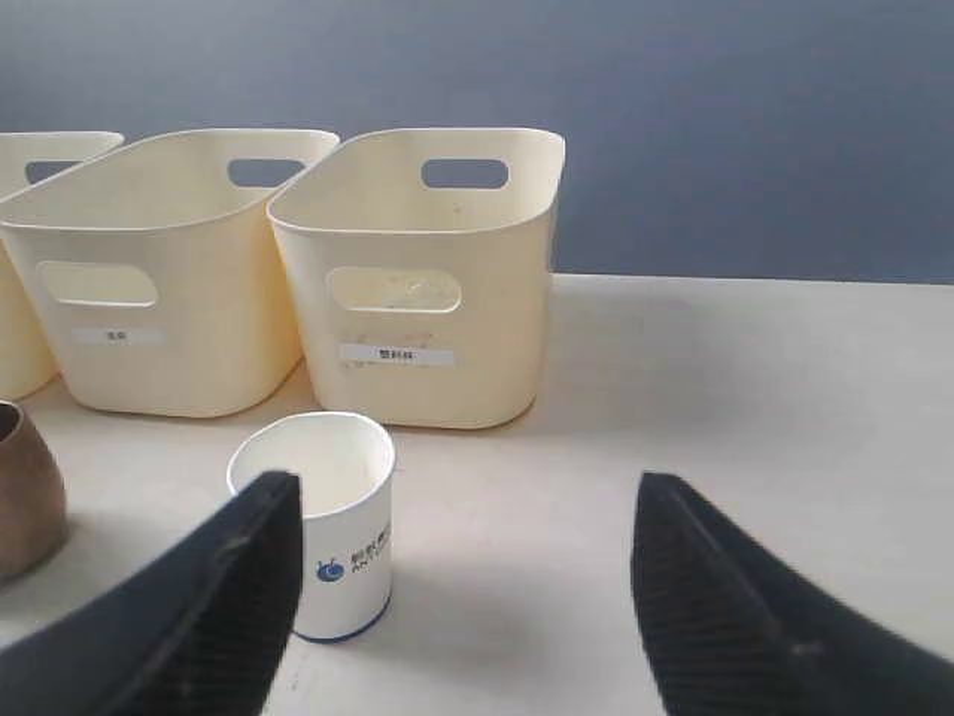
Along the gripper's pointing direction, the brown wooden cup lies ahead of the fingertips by 22.2 centimetres.
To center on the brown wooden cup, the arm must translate left.
